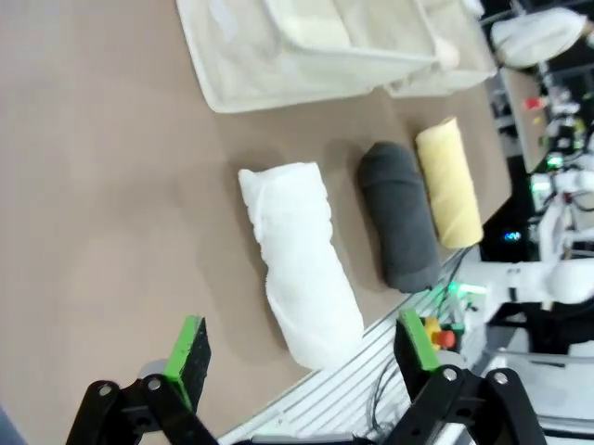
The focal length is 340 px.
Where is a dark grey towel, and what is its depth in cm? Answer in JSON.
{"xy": [391, 181], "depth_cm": 40.2}
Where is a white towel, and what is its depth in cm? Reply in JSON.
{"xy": [310, 296], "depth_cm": 30.9}
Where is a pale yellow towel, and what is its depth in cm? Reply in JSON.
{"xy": [452, 198], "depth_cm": 51.7}
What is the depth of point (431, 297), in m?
0.807
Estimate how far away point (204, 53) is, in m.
0.307
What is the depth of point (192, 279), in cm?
30.5
